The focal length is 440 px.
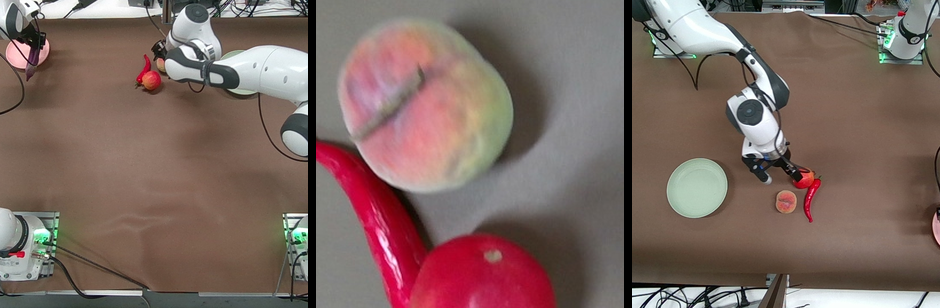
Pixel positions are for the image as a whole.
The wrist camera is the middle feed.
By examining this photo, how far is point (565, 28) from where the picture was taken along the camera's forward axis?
0.227m

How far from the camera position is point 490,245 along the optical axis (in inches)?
8.45

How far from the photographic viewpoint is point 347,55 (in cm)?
28.1

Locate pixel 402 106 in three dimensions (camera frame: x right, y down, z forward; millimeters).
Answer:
(-28, -20, 194)

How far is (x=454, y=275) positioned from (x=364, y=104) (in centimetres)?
8.7

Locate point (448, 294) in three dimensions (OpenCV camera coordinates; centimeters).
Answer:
(-1.0, 6.3, 19.8)

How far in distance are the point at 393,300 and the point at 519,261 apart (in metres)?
0.089

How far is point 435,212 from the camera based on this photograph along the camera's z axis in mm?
271

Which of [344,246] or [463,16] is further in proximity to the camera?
[344,246]

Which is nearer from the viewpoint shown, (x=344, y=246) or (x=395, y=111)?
(x=395, y=111)

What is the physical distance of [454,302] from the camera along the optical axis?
0.195 metres

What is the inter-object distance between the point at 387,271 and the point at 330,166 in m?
0.072

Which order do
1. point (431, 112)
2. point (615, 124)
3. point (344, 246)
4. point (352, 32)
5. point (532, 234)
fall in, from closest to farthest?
point (431, 112) < point (615, 124) < point (532, 234) < point (352, 32) < point (344, 246)

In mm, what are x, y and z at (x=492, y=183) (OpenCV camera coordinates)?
(14, 17, 254)

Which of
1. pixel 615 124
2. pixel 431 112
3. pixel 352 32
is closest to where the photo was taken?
pixel 431 112

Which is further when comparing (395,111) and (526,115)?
(526,115)

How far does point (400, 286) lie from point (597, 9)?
18.3cm

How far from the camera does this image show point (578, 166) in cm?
23.3

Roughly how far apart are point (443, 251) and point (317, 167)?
125mm

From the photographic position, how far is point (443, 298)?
0.197m

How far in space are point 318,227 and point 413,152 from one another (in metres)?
0.143

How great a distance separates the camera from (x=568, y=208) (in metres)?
0.238

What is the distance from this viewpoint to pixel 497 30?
0.242 m
